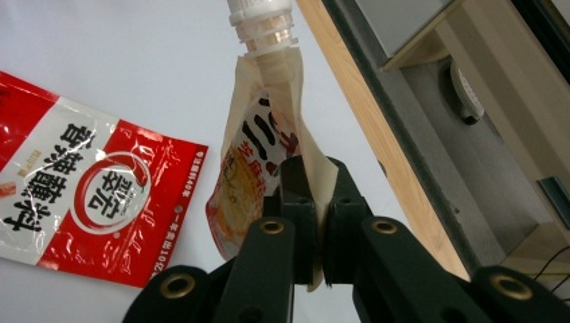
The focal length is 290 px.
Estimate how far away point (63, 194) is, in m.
0.271
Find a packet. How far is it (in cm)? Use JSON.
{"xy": [100, 176], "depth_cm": 28.7}
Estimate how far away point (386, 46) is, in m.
1.515
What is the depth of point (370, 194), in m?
0.429
